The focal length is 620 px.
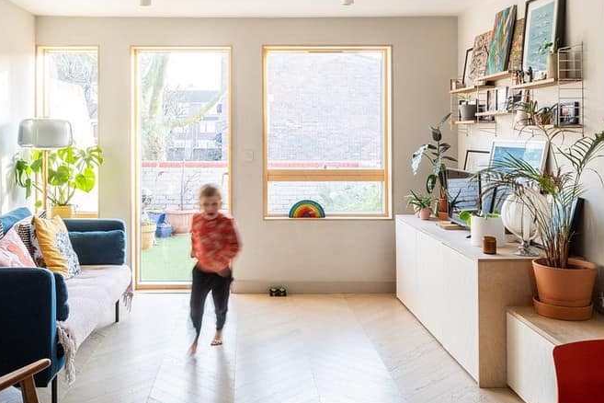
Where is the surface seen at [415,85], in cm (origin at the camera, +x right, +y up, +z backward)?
(105, 109, -584)

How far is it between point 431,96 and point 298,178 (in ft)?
4.78

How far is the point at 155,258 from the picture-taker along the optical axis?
232 inches

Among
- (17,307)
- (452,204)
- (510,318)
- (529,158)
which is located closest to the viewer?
(17,307)

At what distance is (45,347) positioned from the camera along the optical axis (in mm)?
3006

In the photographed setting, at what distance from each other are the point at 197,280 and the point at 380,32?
120 inches

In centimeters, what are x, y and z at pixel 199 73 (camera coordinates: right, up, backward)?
(-98, 123, -580)

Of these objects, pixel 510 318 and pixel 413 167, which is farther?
pixel 413 167

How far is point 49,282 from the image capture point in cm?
300

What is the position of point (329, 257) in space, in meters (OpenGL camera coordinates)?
(0.25, -0.52, -5.84)

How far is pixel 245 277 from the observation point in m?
5.78

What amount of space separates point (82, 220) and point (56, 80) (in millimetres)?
1595

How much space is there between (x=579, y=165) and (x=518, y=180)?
65 cm

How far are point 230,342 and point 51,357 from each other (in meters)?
1.55

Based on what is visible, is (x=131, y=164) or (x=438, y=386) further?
(x=131, y=164)

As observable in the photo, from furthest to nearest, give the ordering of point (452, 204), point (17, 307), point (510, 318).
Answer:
1. point (452, 204)
2. point (510, 318)
3. point (17, 307)

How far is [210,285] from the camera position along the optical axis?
4126 millimetres

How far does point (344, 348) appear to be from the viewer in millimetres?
4298

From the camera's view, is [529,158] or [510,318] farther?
[529,158]

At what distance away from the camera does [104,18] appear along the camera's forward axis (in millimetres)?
5513

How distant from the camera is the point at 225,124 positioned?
5829 mm

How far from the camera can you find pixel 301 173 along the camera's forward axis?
5915 mm

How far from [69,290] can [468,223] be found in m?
2.81
